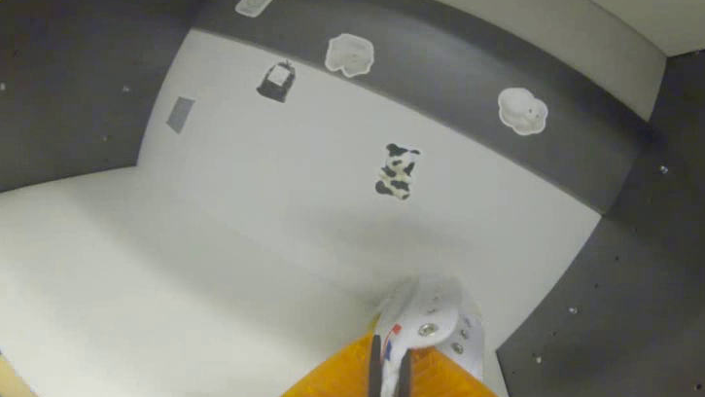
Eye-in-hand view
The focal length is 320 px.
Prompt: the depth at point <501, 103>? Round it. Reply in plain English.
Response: Roughly 0.24 m from the viewpoint.

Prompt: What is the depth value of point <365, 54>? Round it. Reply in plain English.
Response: It's roughly 0.26 m from the lens.

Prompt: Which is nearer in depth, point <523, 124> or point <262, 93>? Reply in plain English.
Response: Point <523, 124> is closer.

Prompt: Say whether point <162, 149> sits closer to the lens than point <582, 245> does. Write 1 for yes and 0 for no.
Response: 0

